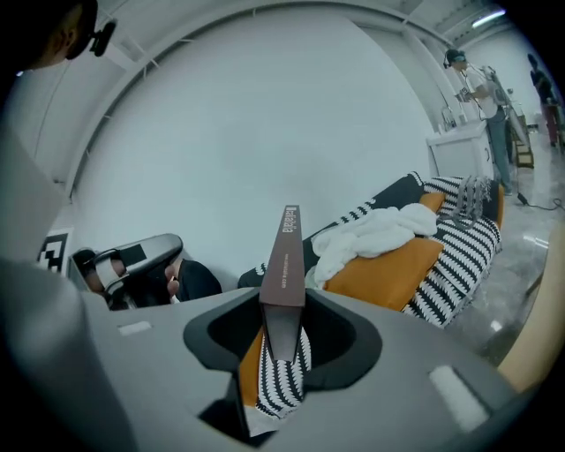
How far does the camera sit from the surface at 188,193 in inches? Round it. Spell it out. thirty inches
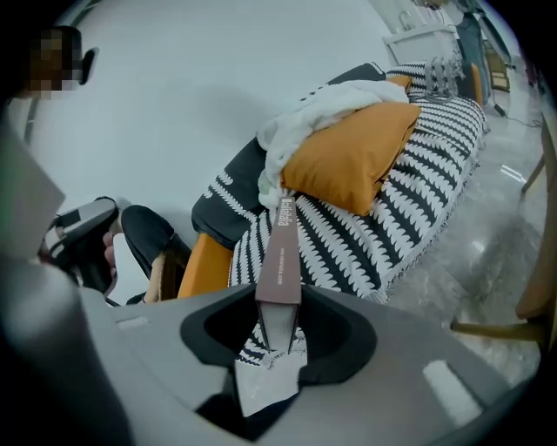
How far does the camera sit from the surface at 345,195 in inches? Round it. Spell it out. ten inches
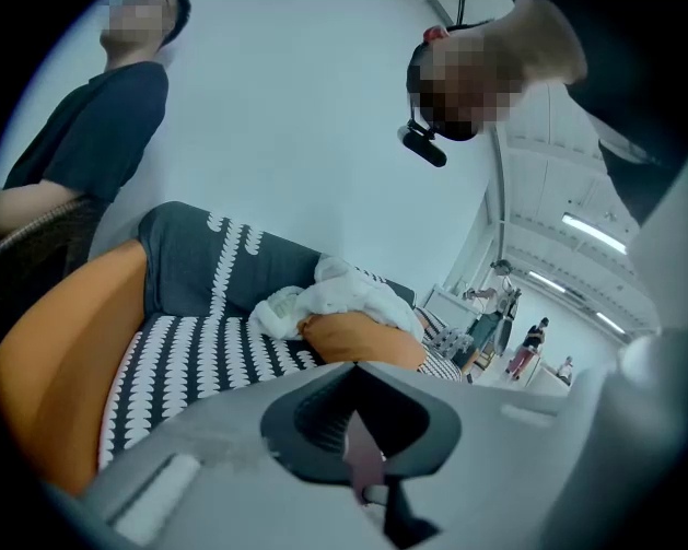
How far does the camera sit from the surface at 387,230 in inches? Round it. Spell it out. thirty-five inches
